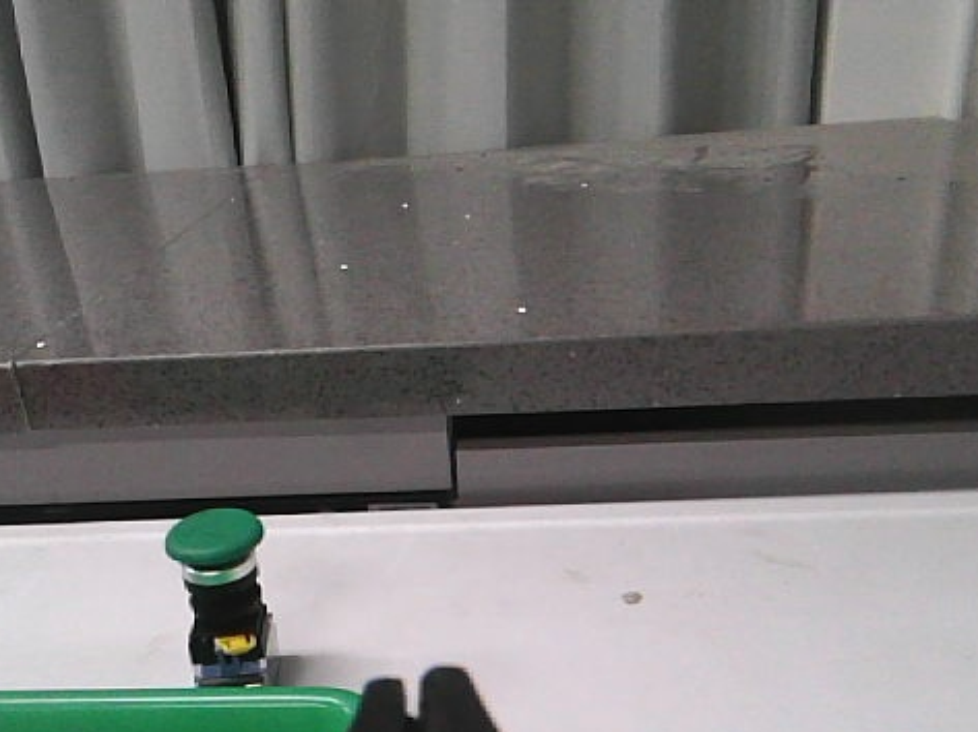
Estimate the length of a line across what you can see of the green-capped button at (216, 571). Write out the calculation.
True span ≈ 6.9 cm
Opposite edges: (212, 509), (225, 684)
Span in the image = √((225 - 212)² + (684 - 509)²) = 175 px
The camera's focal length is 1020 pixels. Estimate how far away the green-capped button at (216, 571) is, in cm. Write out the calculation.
Distance from the camera = focal length × true span / span in the image = 1020 × 6.9 / 175 = 40.2 cm
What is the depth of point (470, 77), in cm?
109.3
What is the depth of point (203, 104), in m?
1.11
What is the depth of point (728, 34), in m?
1.07
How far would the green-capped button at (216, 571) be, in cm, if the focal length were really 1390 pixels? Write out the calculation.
Distance from the camera = focal length × true span / span in the image = 1390 × 6.9 / 175 = 54.8 cm
